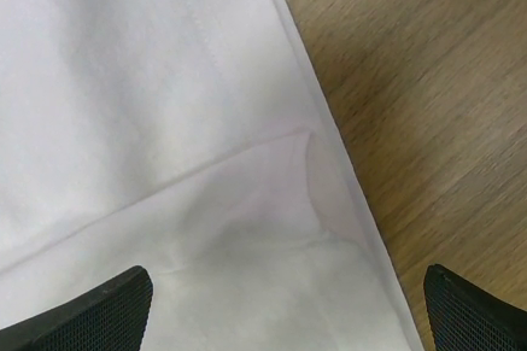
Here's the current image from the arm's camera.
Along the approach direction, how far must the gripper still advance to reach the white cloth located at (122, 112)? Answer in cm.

4.9

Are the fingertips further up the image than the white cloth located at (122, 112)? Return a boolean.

false

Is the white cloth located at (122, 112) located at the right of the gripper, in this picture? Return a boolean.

false

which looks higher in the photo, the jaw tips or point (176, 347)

the jaw tips

